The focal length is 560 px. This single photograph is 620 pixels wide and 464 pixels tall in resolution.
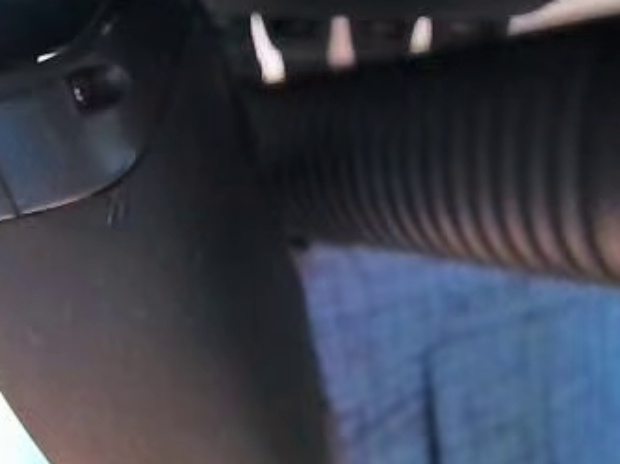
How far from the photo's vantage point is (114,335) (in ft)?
0.213

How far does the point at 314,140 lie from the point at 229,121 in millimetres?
36

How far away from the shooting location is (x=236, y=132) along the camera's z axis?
0.068 m

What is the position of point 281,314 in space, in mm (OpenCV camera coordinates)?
(-4, 11, 77)

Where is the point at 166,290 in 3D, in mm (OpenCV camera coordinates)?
(-16, 6, 63)

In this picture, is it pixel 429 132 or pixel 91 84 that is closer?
pixel 91 84

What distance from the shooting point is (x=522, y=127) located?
0.077 metres

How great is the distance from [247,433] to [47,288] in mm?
32

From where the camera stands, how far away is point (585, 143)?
72 millimetres

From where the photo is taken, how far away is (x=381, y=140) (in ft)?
0.302

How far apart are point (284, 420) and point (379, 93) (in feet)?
0.178

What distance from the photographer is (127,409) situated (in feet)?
0.229

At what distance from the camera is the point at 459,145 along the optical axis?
0.083m

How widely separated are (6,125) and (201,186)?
0.065 ft

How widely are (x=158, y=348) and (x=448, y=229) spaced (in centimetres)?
4.8

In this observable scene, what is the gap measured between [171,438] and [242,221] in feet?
0.094

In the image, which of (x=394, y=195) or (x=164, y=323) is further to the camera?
(x=394, y=195)

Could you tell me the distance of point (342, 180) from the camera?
3.79 inches

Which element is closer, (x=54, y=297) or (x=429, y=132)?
(x=54, y=297)

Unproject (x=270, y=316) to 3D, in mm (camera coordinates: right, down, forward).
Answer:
(-5, 11, 75)

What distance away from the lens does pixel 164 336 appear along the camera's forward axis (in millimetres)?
66
